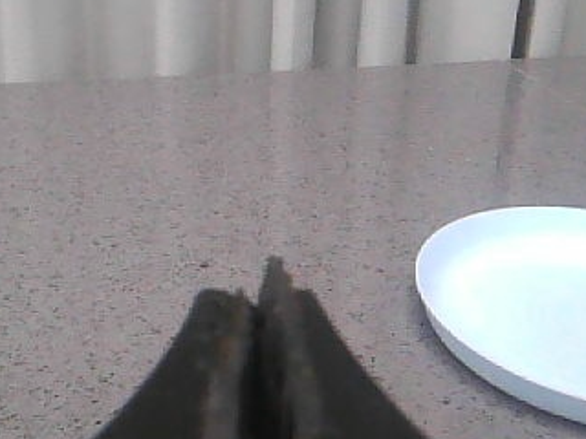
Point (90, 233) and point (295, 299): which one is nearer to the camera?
point (295, 299)

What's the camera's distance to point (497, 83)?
about 80.7 cm

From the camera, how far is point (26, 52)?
about 75.6 cm

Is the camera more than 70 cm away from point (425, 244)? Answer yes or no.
no

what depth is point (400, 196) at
about 58.9 cm

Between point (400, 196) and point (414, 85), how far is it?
about 23.8 cm

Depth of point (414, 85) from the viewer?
about 79.9 cm

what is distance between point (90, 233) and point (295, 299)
about 42.6 cm

